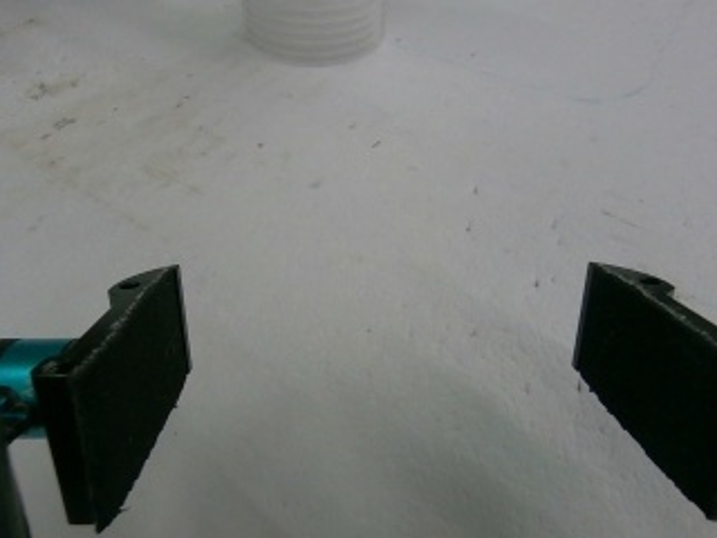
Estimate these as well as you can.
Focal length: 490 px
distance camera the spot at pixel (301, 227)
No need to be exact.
Around 16 cm.
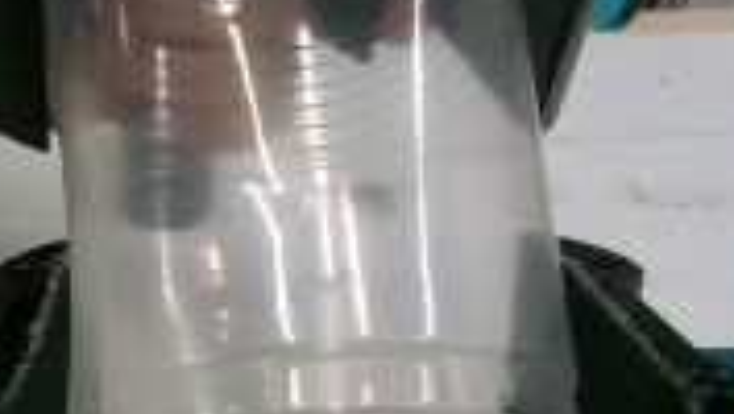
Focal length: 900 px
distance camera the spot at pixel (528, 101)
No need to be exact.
Around 10 cm.
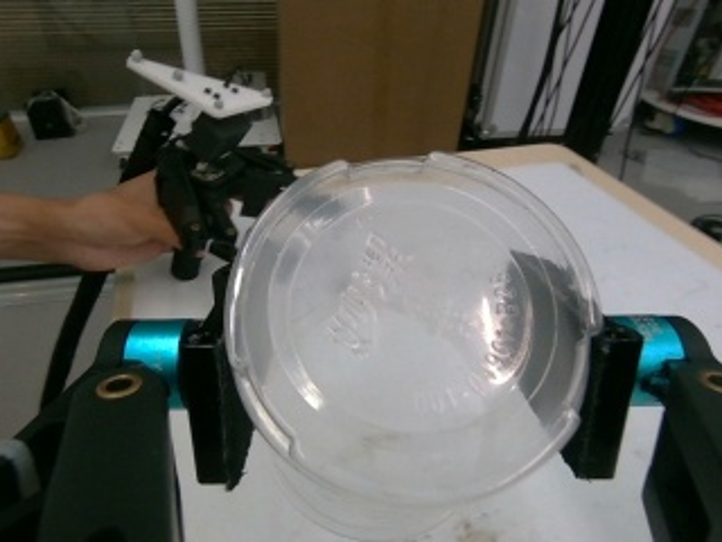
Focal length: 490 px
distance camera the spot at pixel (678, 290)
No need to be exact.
Around 43 cm.
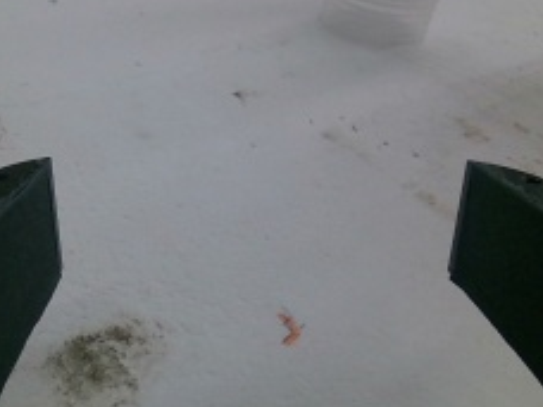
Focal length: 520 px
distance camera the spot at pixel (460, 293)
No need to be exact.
Around 18 cm.
